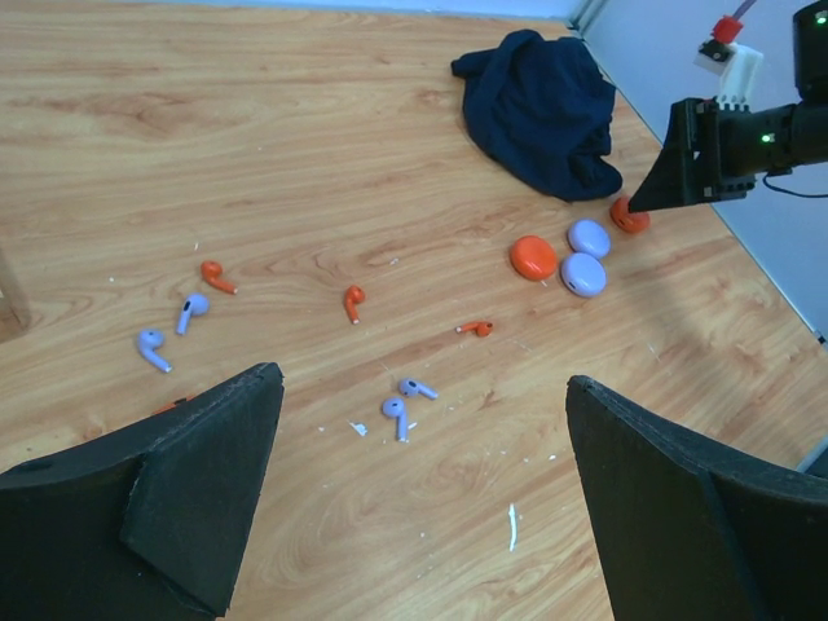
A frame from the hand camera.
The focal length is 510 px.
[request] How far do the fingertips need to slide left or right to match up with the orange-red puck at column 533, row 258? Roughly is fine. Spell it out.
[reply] Right by one hundred five millimetres.
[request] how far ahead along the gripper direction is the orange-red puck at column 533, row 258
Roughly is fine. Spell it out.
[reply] Two hundred eighty-eight millimetres.
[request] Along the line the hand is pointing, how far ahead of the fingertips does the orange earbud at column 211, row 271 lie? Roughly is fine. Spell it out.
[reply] One hundred eighty-three millimetres.
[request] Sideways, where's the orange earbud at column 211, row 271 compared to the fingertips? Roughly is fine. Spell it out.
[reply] Left by one hundred sixty-one millimetres.
